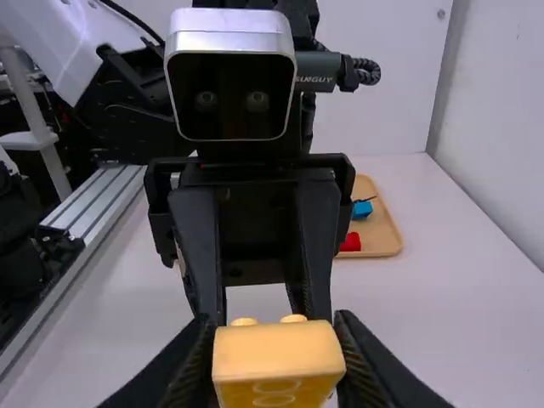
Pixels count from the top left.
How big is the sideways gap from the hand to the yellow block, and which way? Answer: right: 0.3 centimeters
